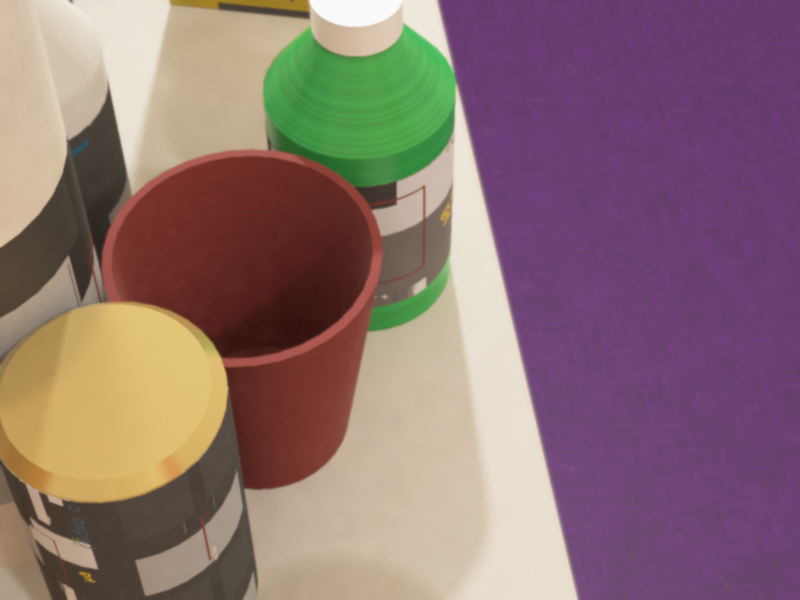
<question>How far does the camera sit from the cup at <260, 292>? Reply in plain English.</question>
<answer>From the look of it, the cup at <260, 292> is 57.3 cm from the camera.</answer>
<question>The surface at <101, 244>: less than 44 cm from camera? Write 1 for yes and 0 for no.</question>
<answer>0</answer>
<question>Guess how far the bottle at <375, 136> is from the lens. Reply in plain English.</question>
<answer>The distance from the camera to the bottle at <375, 136> is 52.4 cm.</answer>
<question>Work out how far the surface at <606, 433> is from the camera's viewpoint. Reply in plain English.</question>
<answer>The surface at <606, 433> sits 149.6 cm from the camera.</answer>
<question>Estimate how far from the lens the surface at <579, 300> is. Reply in plain English.</question>
<answer>In camera coordinates, the surface at <579, 300> has a depth of 159.1 cm.</answer>
<question>The bottle at <375, 136> is how far from the cup at <260, 292>? Reply in plain English.</question>
<answer>The distance of the cup at <260, 292> from the bottle at <375, 136> is about 8.2 cm.</answer>
